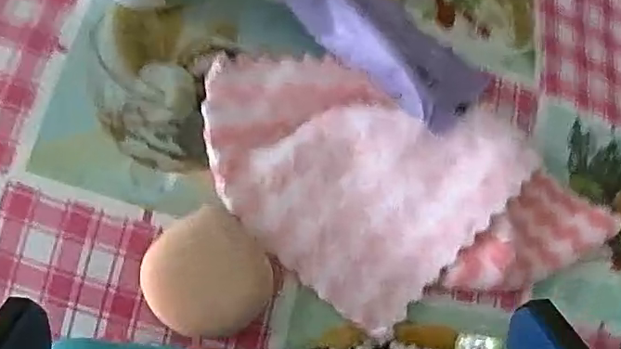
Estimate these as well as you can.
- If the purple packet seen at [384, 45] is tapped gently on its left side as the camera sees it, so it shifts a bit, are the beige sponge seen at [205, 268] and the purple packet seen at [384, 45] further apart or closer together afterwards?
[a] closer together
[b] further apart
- [b] further apart
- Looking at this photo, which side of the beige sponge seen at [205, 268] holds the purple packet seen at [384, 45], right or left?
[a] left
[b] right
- [b] right
